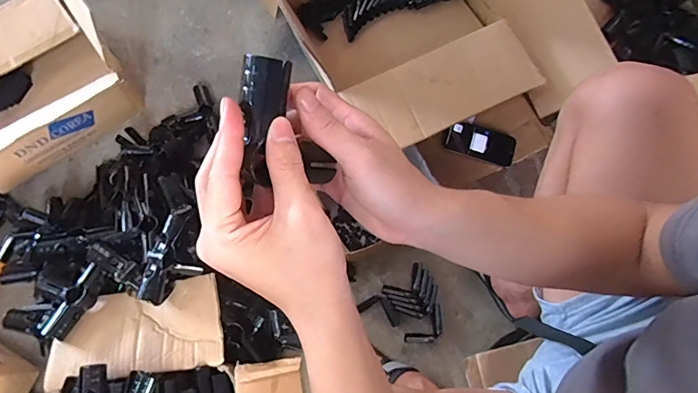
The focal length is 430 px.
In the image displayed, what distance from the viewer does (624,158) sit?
437mm

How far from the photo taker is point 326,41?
0.846 m

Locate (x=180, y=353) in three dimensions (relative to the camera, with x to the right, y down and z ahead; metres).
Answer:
(-0.253, 0.236, 0.643)

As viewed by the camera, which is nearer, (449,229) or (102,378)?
(449,229)

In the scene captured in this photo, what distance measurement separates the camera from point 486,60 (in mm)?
701

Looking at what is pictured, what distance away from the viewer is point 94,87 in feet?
2.509

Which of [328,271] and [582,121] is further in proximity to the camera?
[582,121]

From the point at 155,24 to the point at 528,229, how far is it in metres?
1.002

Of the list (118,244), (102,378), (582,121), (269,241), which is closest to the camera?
(269,241)

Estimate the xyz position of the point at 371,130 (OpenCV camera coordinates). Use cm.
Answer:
(1.6, -4.7, 30.2)

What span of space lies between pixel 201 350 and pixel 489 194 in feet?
1.680

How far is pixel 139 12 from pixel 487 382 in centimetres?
107.0

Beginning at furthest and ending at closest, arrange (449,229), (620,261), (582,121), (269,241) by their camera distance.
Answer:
(582,121) > (620,261) > (449,229) > (269,241)

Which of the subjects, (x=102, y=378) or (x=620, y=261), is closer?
(x=620, y=261)

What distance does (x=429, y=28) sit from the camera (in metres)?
0.815

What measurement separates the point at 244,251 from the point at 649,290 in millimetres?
349

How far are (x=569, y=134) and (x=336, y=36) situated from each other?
0.500 metres

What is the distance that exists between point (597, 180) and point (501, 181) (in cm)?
41.4

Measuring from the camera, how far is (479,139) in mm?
872

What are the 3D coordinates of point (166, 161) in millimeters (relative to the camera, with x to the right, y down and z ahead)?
(-337, -65, 794)

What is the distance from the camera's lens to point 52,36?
2.780ft

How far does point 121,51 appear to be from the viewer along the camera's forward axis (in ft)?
3.222

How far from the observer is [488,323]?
2.555 feet
